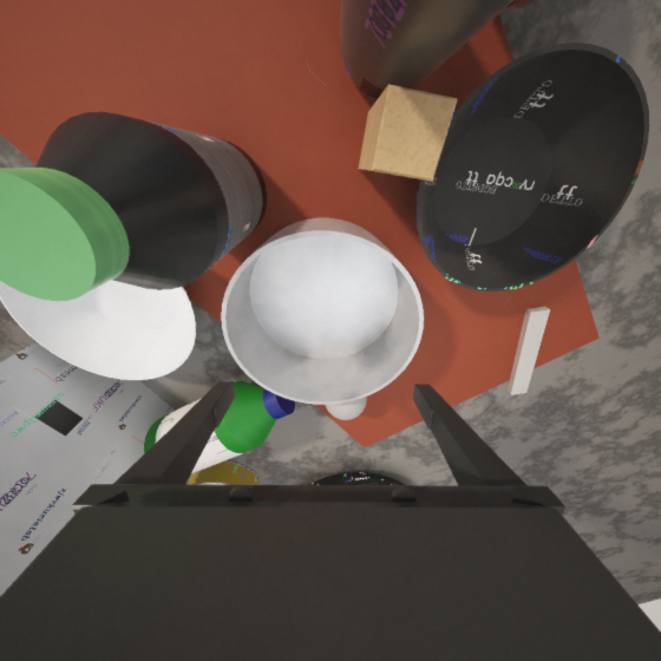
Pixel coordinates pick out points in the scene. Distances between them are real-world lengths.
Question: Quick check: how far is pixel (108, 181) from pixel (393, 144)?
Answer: About 0.102 m.

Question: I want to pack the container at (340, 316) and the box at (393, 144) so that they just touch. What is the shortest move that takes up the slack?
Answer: About 0.030 m.

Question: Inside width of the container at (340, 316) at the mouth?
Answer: About 0.122 m.

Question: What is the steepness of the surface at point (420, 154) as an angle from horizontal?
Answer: About 0°.

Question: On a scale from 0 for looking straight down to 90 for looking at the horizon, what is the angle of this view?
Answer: About 32°.

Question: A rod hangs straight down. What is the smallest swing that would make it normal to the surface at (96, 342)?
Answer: About 51°.

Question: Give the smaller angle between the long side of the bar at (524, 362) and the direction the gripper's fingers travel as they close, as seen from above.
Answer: About 79°.

